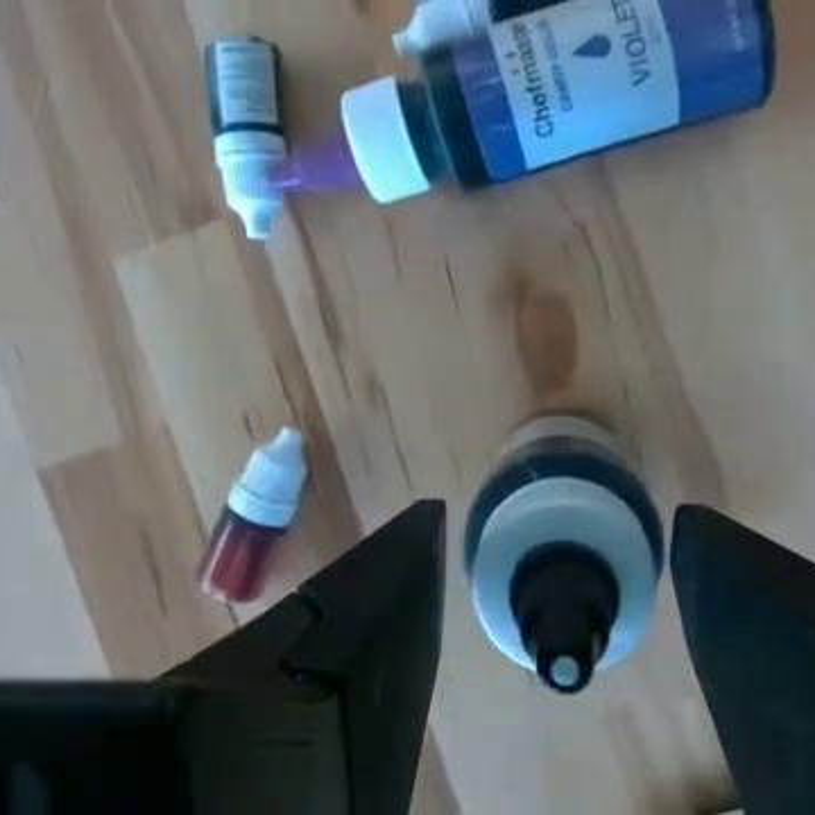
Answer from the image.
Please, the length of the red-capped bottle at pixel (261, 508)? Around 4.8 cm, longest side.
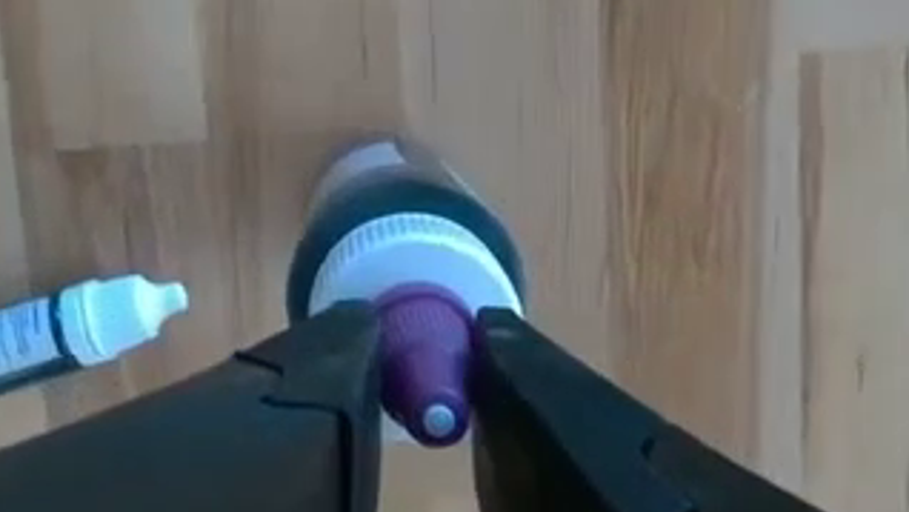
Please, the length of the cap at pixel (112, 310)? Around 2.6 cm, longest side.
